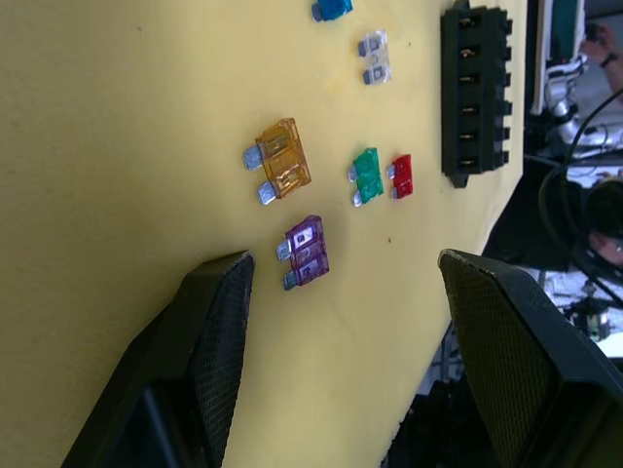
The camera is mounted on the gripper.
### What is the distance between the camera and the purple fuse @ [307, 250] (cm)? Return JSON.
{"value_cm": 11.1}

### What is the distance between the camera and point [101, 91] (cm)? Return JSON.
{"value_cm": 6.5}

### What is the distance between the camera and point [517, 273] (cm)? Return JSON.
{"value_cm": 7.2}

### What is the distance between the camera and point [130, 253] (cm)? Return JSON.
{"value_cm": 7.2}

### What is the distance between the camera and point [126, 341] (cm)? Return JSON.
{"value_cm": 7.2}

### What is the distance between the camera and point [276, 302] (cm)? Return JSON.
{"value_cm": 10.4}

